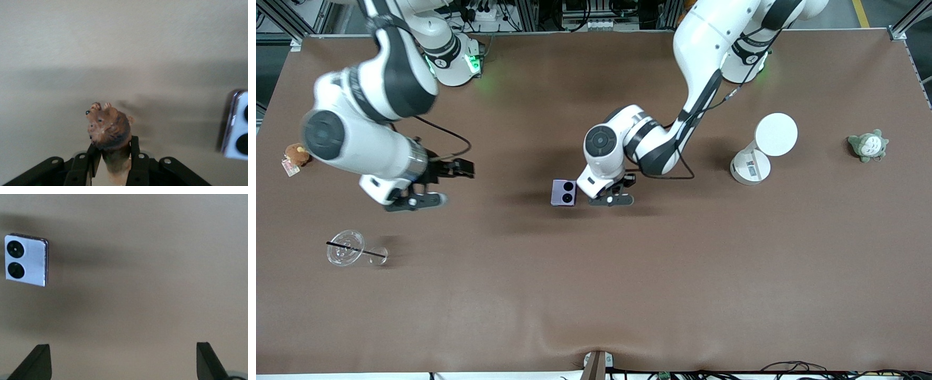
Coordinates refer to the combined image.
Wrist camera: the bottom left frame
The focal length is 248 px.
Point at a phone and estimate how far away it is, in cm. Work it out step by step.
Location: (27, 260)
Edge pixels: (4, 259), (47, 261)
Span in pixels = sqrt((47 - 4)^2 + (261 - 259)^2) = 43 px
Actual span ≈ 7.7 cm
Depth = focal length * actual span / span in pixels = 248 * 7.7 / 43 = 44.4 cm
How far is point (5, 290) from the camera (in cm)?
47.1
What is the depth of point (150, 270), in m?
0.419
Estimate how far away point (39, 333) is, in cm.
49.3
